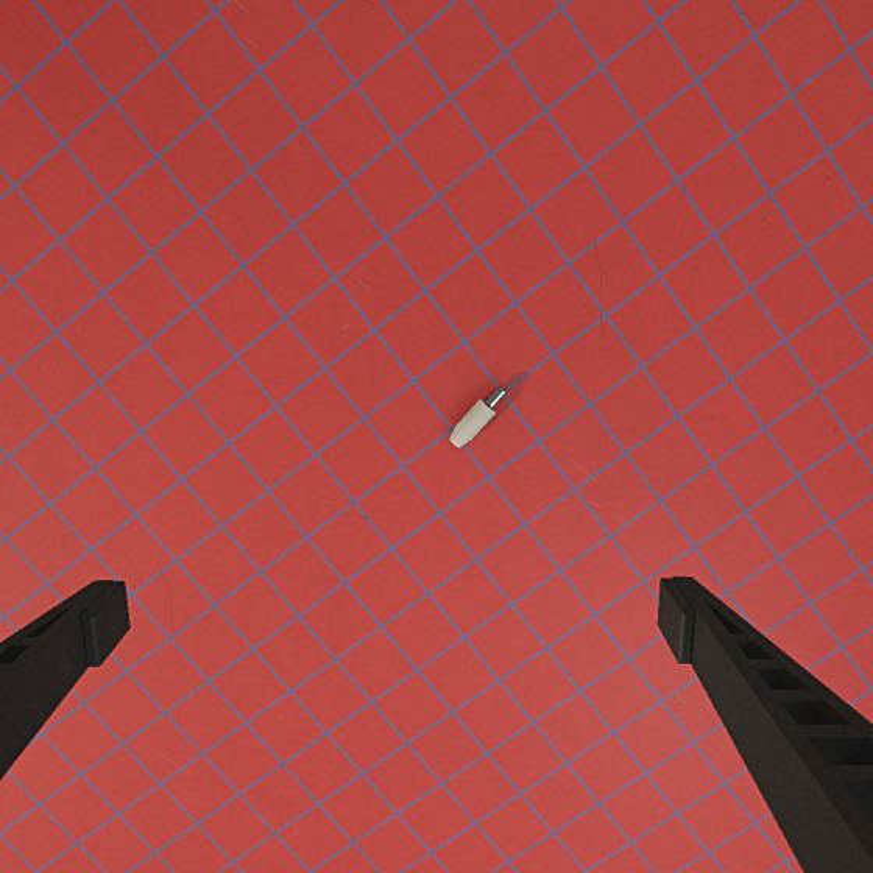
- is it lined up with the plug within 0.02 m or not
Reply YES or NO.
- NO
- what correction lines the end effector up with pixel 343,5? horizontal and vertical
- 0.034 m left, 0.159 m up
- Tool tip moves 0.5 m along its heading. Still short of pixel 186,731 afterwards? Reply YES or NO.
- NO
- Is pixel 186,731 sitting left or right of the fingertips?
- Left
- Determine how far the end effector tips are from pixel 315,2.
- Approximately 0.295 m
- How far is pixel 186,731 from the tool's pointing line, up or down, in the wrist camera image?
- 0.186 m down
